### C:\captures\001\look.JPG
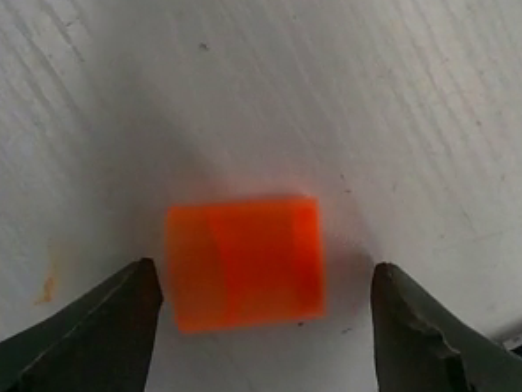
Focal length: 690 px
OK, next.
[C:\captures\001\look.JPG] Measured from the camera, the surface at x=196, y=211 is 14 cm away.
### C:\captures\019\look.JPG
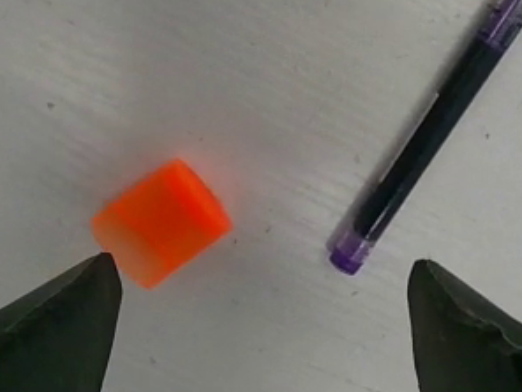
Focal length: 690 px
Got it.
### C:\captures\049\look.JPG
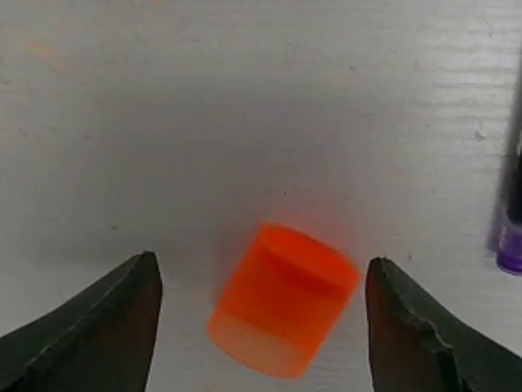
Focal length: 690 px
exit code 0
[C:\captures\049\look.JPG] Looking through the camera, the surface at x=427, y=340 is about 10 cm away.
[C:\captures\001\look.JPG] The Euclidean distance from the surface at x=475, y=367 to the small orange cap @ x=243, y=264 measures 6 cm.
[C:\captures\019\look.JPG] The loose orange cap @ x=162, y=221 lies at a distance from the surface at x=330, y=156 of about 5 cm.
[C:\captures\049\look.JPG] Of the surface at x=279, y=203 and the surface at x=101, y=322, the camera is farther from the surface at x=279, y=203.
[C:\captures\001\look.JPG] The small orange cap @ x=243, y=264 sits 14 cm from the camera.
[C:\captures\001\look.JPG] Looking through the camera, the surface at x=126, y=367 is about 13 cm away.
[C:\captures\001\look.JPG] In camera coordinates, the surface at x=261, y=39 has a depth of 13 cm.
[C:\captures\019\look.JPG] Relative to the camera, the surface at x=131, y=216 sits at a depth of 19 cm.
